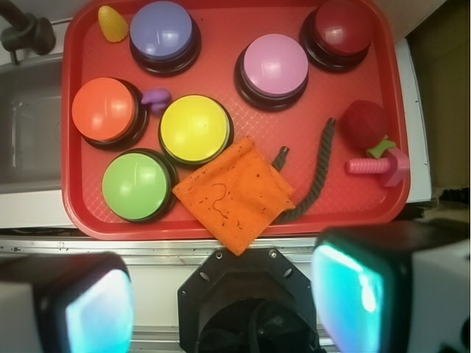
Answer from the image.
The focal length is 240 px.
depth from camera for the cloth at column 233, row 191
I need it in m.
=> approx. 0.269 m
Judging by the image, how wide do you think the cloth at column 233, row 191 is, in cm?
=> approx. 10.2 cm
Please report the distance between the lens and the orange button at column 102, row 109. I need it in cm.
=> approx. 25.1 cm
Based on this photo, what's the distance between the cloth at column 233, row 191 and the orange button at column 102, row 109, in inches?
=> approx. 6.5 in
